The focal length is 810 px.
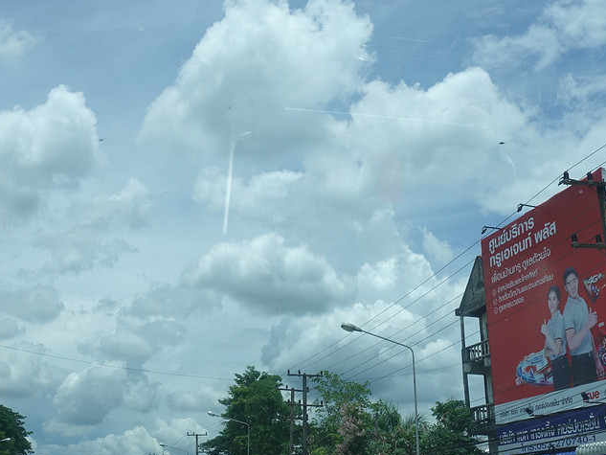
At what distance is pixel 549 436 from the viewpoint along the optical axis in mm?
32101

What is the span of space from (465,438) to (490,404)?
494cm

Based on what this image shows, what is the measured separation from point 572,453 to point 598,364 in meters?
3.39

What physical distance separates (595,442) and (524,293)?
7.90 meters

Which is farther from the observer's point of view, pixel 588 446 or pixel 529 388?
pixel 529 388

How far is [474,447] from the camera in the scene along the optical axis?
4239 centimetres

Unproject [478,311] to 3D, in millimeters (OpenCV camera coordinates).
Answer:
(8837, 4295, 41684)

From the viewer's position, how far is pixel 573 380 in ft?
103

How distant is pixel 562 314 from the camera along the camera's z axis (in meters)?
32.6

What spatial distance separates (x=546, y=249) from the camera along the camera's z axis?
3406cm

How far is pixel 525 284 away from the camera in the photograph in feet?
116

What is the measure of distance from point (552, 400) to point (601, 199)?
36.0 feet

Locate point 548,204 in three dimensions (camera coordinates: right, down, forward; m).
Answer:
(10.11, -0.93, 34.44)

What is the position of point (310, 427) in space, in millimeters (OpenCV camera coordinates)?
(653, 18156, 72982)

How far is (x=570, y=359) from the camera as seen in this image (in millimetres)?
31686

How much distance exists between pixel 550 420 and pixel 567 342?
10.3 feet

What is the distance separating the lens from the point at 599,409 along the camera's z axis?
29.5 m

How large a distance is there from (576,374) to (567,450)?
2860mm

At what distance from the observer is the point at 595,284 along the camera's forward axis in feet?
101
